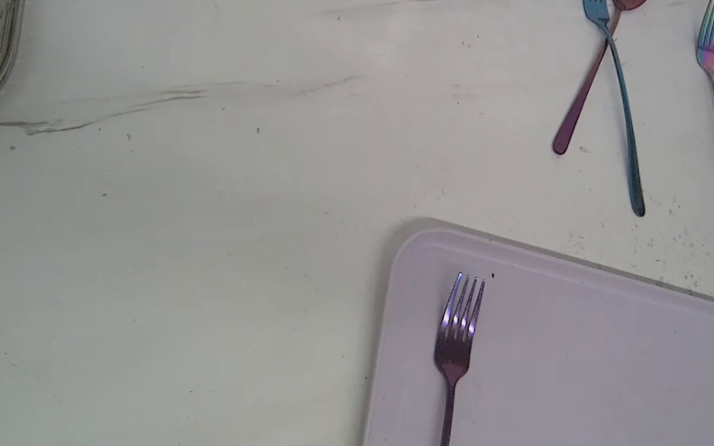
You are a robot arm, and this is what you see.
In this image, which is closer: the purple fork at 447,431 or pixel 412,90?
The purple fork at 447,431.
In this image, which is closer: pixel 30,14 or pixel 702,56?
Pixel 30,14.
In this image, which is closer: pixel 97,4 or pixel 88,354?
Pixel 88,354.
How far does pixel 167,63 lie from the point of view of this shot? Roughly is fine. Write numbers in words.
Twelve inches.
How far does pixel 36,88 lie from the point of view of this shot? Roughly is fine. Write numbers in words.
Eleven inches.
What's the distance between pixel 30,14 and pixel 702,56? Roughly is fine. Write numbers in words.
Twenty inches.
